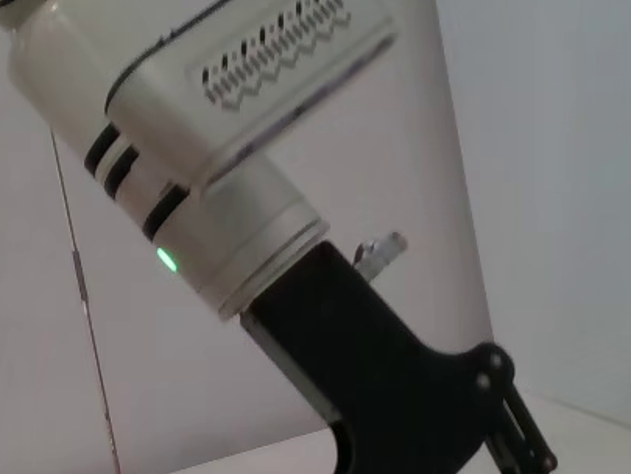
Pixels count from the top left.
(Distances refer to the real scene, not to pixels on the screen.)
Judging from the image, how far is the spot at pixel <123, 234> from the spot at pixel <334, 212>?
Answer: around 8.0in
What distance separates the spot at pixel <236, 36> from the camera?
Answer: around 12.8in
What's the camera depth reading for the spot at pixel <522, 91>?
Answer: around 32.4in
